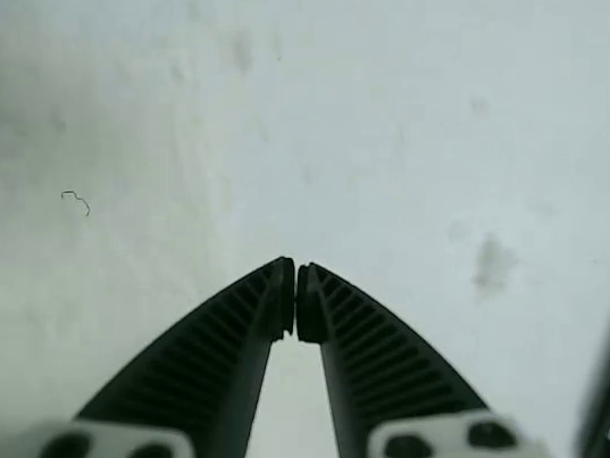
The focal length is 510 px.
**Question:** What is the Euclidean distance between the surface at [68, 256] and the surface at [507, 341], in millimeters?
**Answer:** approx. 212 millimeters

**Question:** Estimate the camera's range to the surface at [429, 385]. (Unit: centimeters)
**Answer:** approx. 9.2 centimeters

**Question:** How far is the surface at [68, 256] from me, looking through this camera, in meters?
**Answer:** approx. 0.231 meters

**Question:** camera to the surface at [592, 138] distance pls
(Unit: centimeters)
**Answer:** approx. 23.9 centimeters

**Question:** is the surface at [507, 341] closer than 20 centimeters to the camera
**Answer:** no

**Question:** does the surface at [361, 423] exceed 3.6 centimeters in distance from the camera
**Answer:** yes

